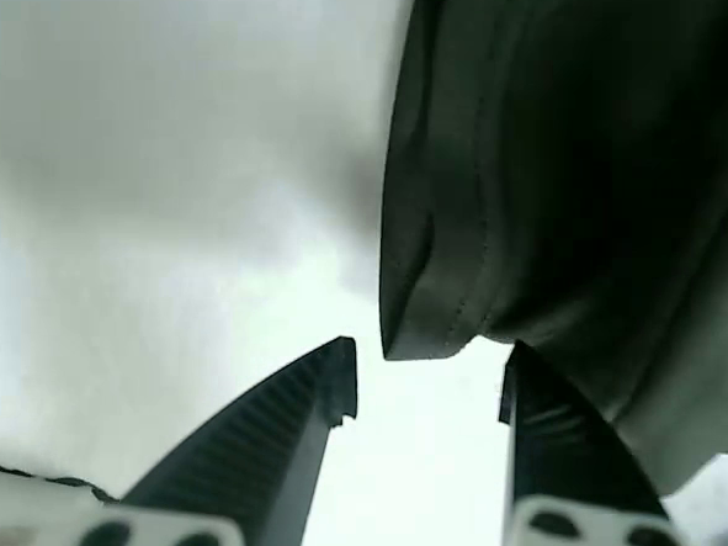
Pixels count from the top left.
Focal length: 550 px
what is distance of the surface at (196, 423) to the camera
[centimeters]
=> 17.1 centimeters
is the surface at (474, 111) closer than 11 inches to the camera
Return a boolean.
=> true
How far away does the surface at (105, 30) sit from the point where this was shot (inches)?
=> 4.9 inches
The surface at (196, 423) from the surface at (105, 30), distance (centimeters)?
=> 10.9 centimeters
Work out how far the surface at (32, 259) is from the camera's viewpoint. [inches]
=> 5.9 inches
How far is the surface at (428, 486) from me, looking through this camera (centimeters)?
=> 17.6 centimeters
